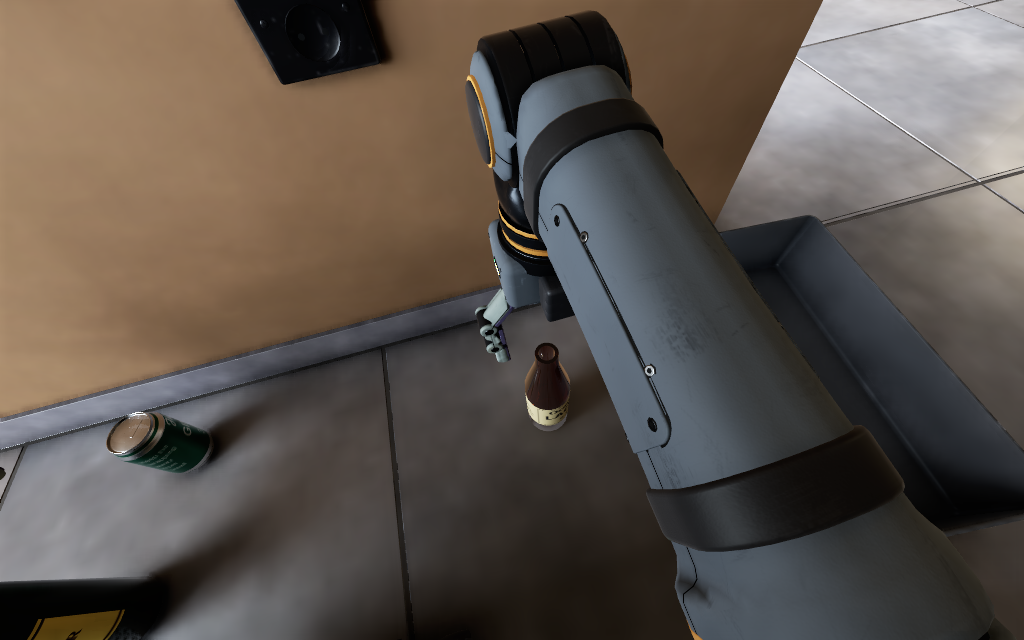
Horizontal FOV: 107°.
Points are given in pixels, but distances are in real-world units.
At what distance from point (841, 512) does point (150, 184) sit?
53.5cm

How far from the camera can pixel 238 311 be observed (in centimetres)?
53.2

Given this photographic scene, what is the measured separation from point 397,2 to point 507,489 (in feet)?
1.786

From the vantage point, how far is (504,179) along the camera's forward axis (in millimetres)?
196

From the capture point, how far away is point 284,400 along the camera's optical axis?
63.4cm

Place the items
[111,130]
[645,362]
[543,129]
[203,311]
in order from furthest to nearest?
[203,311] → [111,130] → [543,129] → [645,362]

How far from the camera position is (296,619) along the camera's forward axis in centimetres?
47.4

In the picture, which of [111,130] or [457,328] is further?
[457,328]

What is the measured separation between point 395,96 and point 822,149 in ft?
3.096

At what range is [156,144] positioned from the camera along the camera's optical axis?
0.343 meters

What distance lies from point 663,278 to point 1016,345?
0.852 m

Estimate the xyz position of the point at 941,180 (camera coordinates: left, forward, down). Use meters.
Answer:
(-0.858, 0.768, -0.279)

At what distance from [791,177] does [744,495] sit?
0.956m

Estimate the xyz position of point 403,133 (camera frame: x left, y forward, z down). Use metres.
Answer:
(0.111, 0.392, -0.190)

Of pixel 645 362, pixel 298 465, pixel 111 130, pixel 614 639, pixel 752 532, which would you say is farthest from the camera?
pixel 298 465

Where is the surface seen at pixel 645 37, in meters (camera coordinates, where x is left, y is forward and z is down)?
(-0.131, 0.378, -0.278)

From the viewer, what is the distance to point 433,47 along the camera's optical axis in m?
0.338

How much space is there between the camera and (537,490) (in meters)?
0.529

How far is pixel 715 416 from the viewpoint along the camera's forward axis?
0.328ft

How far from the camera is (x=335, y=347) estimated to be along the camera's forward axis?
0.643 meters

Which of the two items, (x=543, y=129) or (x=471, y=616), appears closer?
(x=543, y=129)

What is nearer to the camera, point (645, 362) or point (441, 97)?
point (645, 362)

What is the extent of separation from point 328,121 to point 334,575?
1.761 feet
